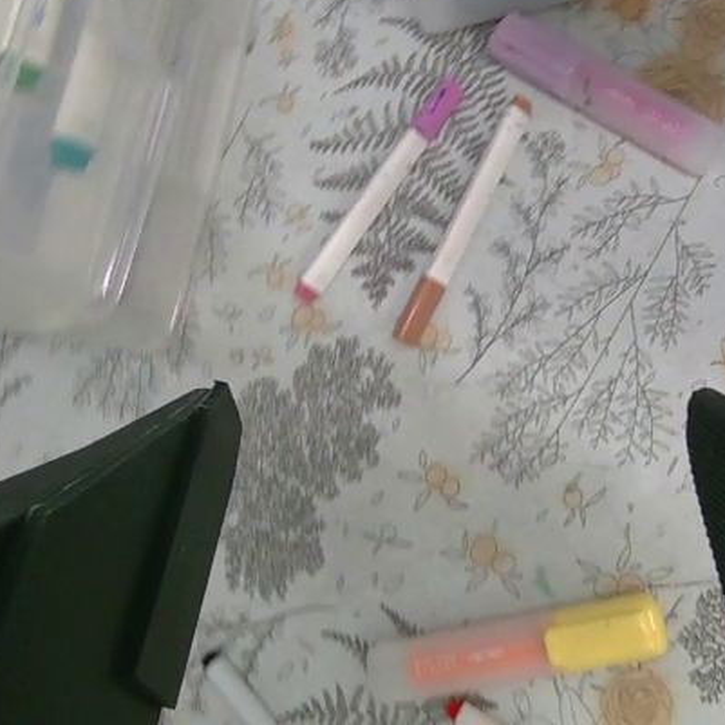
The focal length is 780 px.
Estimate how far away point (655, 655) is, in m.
0.291
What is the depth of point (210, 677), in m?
0.324
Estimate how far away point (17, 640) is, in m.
0.076
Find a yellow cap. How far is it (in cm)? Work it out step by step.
Pixel: (606, 633)
Opposite edges: (547, 642), (664, 623)
Apparent size = √((664 - 547)² + (642 - 623)²) = 119 px
Real size ≈ 4.5 cm
Depth = focal length · real size / apparent size = 780 · 4.5 / 119 = 29.5 cm
